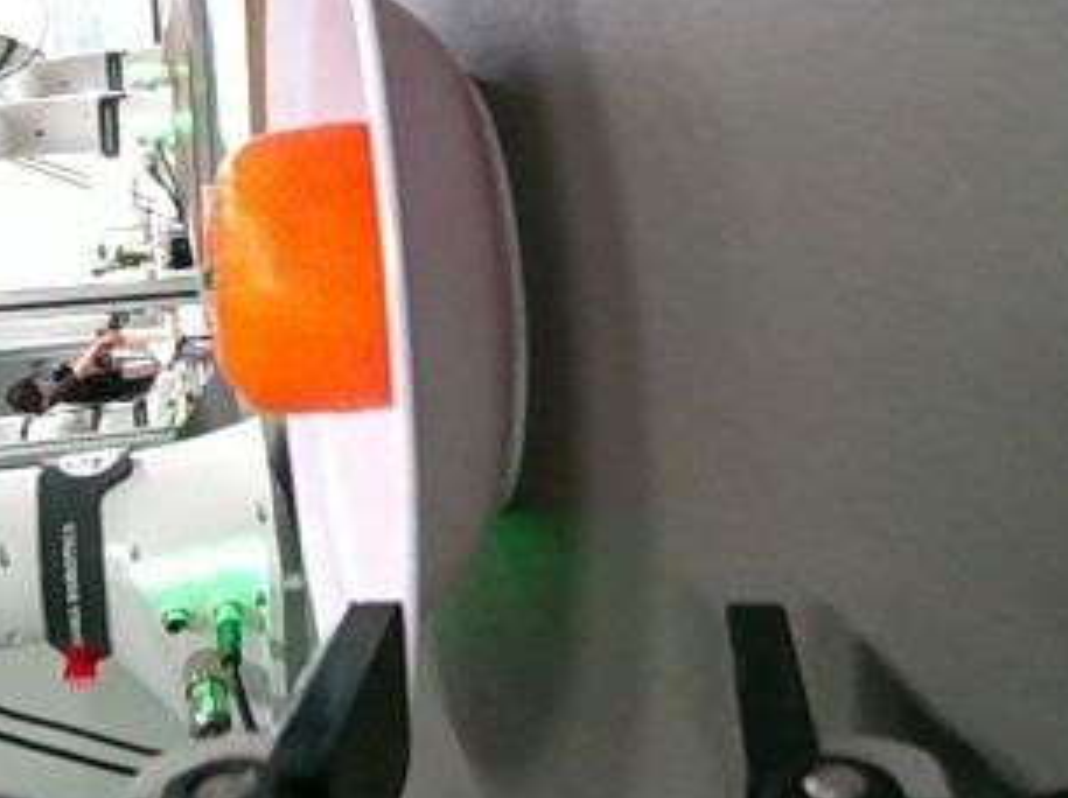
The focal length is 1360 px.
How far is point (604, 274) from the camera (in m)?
0.229
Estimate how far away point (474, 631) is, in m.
0.344
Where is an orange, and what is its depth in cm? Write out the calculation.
Location: (302, 271)
Endpoints: (284, 130), (310, 413)
Size in pixels = sqrt((310 - 284)**2 + (413 - 130)**2) = 284 px
True size ~ 6.2 cm
Depth = focal length * true size / size in pixels = 1360 * 6.2 / 284 = 29.7 cm
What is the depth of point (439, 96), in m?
0.256
